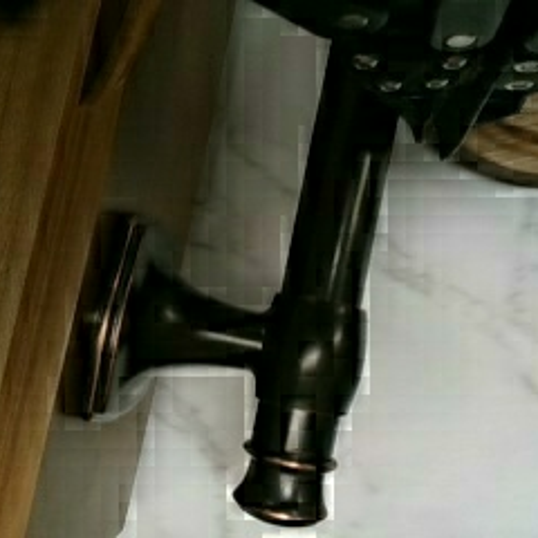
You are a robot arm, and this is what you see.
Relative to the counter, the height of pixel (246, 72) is 0 millimetres.
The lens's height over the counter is 256 millimetres.
